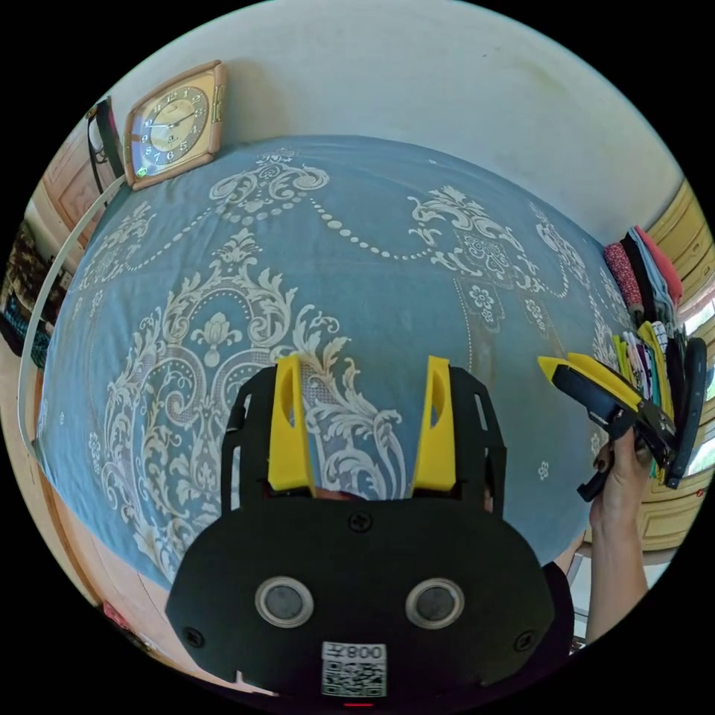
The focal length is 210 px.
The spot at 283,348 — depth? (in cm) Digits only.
24.3
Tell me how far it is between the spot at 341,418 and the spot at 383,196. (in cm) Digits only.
43.7
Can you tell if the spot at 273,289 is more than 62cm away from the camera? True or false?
false
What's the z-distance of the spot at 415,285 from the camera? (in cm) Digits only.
29.3
